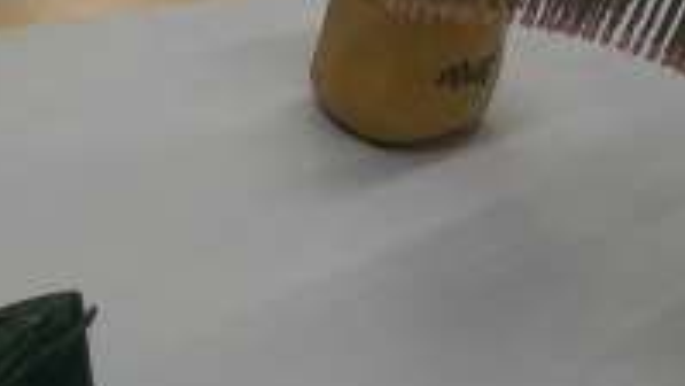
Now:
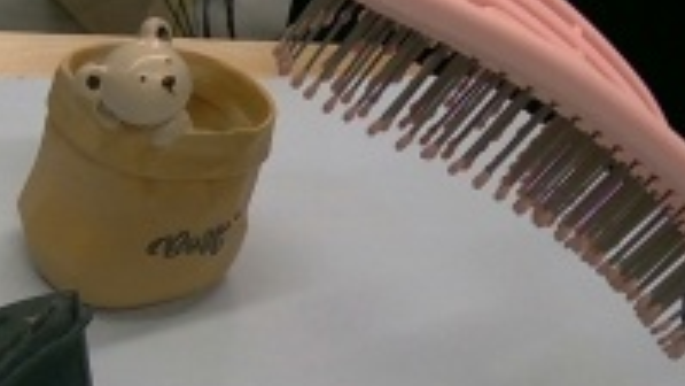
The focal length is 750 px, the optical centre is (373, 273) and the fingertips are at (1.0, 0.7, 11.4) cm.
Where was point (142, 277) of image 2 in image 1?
[433, 109]
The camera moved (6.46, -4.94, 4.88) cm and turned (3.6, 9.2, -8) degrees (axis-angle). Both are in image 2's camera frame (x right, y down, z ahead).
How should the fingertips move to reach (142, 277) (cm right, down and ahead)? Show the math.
Same point in image 1: (433, 109)
Lens distortion: small
Without the rotation = (433, 109) rotated by (-3.6, -9.2, 8) degrees = (331, 159)
Parallax in x = 331 − 142 = 189 px
Pixels from centre = 331 − 373 = -42 px
Depth = (focal length × move right − pixels from centre × move ahead) ÷ parallax = (750 × 6.46 − (-42) × 4.88) ÷ 189 = (4845 − (-204.96)) ÷ 189 = 5049.96 ÷ 189 = 26.7 cm
Right of the camera = (x − centre x) × depth ÷ focal length = (142 − 373) × 26.7 ÷ 750 = -8.2 cm
Down from the camera = (y − centre y) × depth ÷ focal length = (277 − 273) × 26.7 ÷ 750 = 0.1 cm
Offset = (right, down, depth) − fingertips = (-8.2, 0.1, 26.7) − (1.0, 0.7, 11.4) = (-9.2, -0.6, 15.3) cm
Would the fingertips close on that exact spot? no
